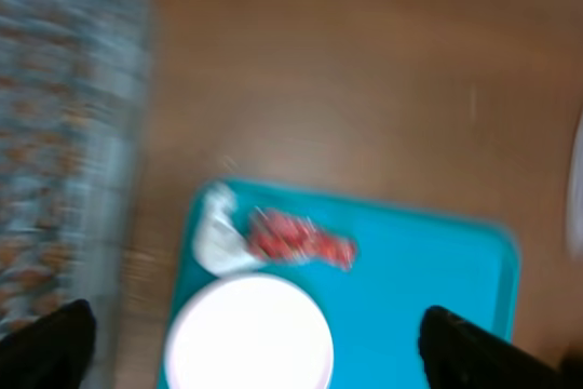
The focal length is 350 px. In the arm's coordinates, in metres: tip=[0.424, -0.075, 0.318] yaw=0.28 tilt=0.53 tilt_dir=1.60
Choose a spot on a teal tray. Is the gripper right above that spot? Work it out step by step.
Teal tray: at (436, 259)
Where the gripper would land: (217, 241)
Error right in the picture ≈ 0.279 m
Error up in the picture ≈ -0.025 m
Picture right, in the arm's axes = (cos(yaw), sin(yaw)) = (cos(0.28), sin(0.28)) = (0.961, 0.276)
Picture up, in the arm's axes = (-sin(yaw), cos(yaw)) = (-0.276, 0.961)
Move = error right · picture right + error up · picture up = 0.279 · (0.961, 0.276) + (-0.025) · (-0.276, 0.961) = (0.275, 0.053) m
New position = tip + move = (0.424, -0.075) + (0.275, 0.053) = (0.699, -0.022) m
Distance to move = √(0.275² + 0.053²) = 0.280 m
Lined up (within 0.02 m)? 0.280 ≥ 0.02, so no
